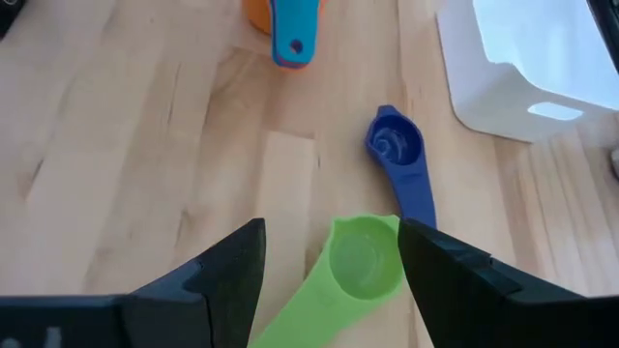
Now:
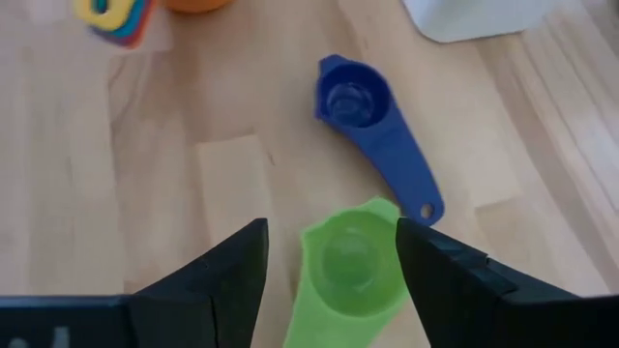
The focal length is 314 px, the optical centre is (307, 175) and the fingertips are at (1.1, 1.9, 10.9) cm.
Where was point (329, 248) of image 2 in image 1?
[345, 243]
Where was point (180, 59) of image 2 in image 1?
[273, 68]
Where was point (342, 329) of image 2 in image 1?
[342, 304]
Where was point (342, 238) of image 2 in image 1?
[357, 239]
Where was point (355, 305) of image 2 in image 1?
[354, 293]
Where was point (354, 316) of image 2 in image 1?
[354, 297]
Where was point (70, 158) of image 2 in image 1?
[172, 111]
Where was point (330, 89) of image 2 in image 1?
[379, 128]
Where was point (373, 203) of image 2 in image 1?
[390, 218]
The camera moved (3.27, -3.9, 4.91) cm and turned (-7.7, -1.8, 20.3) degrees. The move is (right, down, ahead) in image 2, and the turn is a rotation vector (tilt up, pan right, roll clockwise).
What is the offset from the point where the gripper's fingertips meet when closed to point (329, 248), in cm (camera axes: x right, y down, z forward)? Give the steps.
Same point in image 1: (345, 243)
Lens distortion: small
Corrected for the turn = (345, 243) rotated by (7.7, 1.8, -20.3) degrees = (368, 182)
Shift in y = 182 − 248 = -66 px
Pixels from centre = 182 − 175 = 7 px
Depth = (focal length × move down − pixels from centre × move ahead) / shift = (314 × (-3.9) − 7 × 4.91) / (-66) = (-1224.6 − 34.37) / (-66) = -1258.97 / (-66) = 19.1 cm
Right of the camera = (x − centre x) × depth / focal length = (329 − 307) × 19.1 / 314 = 1.3 cm
Down from the camera = (y − centre y) × depth / focal length = (248 − 175) × 19.1 / 314 = 4.4 cm
Offset = (right, down, depth) − fingertips = (1.3, 4.4, 19.1) − (1.1, 1.9, 10.9) = (0.2, 2.5, 8.2) cm
Would the fingertips close on that exact spot? no
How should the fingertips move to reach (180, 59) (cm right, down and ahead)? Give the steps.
Same point in image 1: (273, 68)
Lens distortion: small
Corrected for the turn = (273, 68) rotated by (7.7, 1.8, -20.3) degrees = (237, 38)
Shift in x = 237 − 180 = 57 px
Pixels from centre = 237 − 307 = -70 px
Depth = (focal length × move right − pixels from centre × move ahead) / shift = (314 × 3.27 − (-70) × 4.91) / 57 = (1026.78 − (-343.7)) / 57 = 1370.48 / 57 = 24.0 cm
Right of the camera ≈ -9.8 cm
Down from the camera ≈ -9.0 cm
Offset = (right, down, depth) − fingertips = (-9.8, -9.0, 24.0) − (1.1, 1.9, 10.9) = (-10.9, -10.9, 13.1) cm
Would the fingertips close on that exact spot? no
